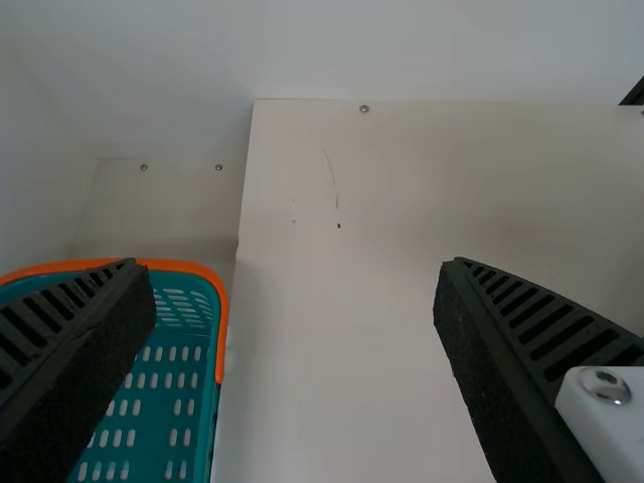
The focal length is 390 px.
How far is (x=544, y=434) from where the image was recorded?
0.207 ft

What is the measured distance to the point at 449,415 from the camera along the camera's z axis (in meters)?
0.406

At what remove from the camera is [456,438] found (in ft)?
1.298

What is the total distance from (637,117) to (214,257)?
27.32 inches

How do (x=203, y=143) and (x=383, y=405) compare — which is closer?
(x=383, y=405)

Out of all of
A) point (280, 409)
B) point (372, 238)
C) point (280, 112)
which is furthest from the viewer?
point (280, 112)

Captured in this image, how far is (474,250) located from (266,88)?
37.5cm

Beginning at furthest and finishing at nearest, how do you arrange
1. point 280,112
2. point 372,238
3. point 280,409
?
point 280,112 → point 372,238 → point 280,409

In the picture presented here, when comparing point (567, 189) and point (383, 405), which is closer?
point (383, 405)

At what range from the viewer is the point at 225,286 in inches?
23.94

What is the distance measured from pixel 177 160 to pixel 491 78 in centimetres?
54.7

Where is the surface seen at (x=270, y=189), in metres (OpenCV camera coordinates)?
(-0.070, -0.061, 0.530)

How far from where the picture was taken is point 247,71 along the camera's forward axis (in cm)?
55.8

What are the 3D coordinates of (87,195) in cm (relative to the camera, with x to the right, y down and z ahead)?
(-41.6, -7.0, 69.0)

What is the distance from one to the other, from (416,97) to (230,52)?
0.279 meters

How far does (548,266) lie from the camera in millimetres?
483

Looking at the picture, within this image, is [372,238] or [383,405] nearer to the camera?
[383,405]

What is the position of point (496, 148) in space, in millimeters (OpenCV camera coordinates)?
(253, -126, 566)

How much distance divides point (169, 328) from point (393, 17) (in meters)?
0.503

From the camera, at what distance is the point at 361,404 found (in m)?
0.411

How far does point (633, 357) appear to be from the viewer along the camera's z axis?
0.236 feet

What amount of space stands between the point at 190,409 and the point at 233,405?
0.384 ft

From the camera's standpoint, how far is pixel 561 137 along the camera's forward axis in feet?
1.894
